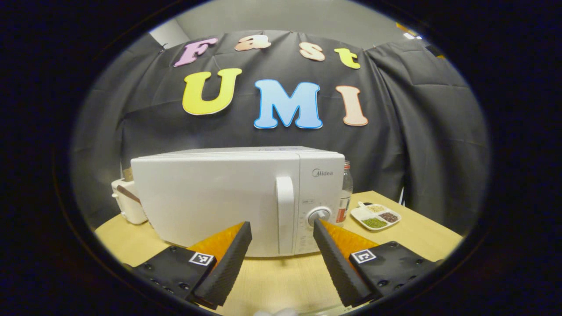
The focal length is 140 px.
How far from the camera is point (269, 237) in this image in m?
0.237

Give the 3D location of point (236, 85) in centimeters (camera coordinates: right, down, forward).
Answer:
(-24.8, -47.3, 65.3)

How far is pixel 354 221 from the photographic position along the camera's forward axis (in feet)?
1.378

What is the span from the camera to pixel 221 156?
0.206m

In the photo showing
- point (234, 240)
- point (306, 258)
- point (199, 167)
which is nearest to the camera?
point (234, 240)

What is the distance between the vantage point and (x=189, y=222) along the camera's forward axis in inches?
8.31

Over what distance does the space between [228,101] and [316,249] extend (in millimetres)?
791

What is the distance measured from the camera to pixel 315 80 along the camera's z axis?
73.1cm

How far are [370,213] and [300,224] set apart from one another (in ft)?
1.227

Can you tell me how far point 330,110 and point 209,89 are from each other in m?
0.716

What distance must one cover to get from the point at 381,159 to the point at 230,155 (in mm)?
925

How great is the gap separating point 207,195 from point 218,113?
58.4cm

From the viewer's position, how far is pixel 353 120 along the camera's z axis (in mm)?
746

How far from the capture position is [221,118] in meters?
0.644

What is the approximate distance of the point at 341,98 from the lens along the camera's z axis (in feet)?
2.452

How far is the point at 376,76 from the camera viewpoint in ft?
2.482

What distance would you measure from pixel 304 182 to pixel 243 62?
2.932 ft

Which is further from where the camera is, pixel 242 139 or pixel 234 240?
pixel 242 139

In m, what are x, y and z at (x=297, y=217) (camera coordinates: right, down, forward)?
(0.029, 0.119, 0.235)

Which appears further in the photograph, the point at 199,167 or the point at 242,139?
the point at 242,139

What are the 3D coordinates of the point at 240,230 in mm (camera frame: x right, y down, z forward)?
(-40, 79, 120)

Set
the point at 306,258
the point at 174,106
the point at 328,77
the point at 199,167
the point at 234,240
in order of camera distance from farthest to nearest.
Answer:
the point at 328,77, the point at 174,106, the point at 306,258, the point at 199,167, the point at 234,240

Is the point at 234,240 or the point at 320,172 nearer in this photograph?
the point at 234,240
